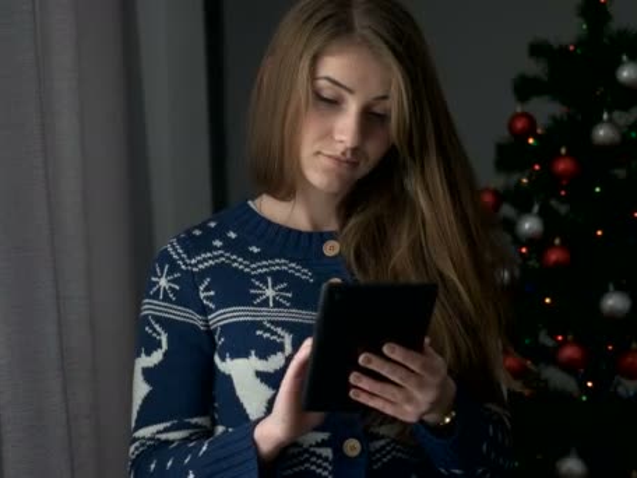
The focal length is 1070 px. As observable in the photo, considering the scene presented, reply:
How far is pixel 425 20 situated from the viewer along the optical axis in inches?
141

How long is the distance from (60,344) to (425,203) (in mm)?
650

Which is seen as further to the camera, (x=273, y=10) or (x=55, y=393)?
(x=273, y=10)

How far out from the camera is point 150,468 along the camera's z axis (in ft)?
4.62

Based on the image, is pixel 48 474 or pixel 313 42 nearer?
pixel 313 42

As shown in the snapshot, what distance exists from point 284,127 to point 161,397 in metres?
0.40

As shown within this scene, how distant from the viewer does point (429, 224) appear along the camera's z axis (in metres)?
1.51

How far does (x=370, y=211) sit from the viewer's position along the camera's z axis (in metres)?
1.55

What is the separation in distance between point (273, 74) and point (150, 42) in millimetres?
1108

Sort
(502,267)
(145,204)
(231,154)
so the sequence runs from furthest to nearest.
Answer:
(231,154)
(145,204)
(502,267)

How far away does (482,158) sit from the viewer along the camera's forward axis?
3587 mm

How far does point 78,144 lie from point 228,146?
1168mm

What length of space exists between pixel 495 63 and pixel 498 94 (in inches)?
4.0

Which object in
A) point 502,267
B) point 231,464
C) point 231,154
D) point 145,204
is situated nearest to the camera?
point 231,464

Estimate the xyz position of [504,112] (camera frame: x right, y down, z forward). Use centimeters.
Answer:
(61, -42, 355)

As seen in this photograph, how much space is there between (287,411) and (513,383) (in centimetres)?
43

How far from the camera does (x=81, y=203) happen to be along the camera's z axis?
6.21 ft

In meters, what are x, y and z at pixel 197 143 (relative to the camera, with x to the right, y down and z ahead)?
(-0.30, -0.24, 2.65)

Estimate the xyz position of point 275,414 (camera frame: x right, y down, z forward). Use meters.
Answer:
(-0.05, 0.21, 1.31)

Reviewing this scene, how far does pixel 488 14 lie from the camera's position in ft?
11.6

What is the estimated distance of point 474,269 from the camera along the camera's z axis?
4.96 ft

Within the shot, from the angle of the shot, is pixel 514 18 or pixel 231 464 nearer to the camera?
pixel 231 464

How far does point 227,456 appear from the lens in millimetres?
1352
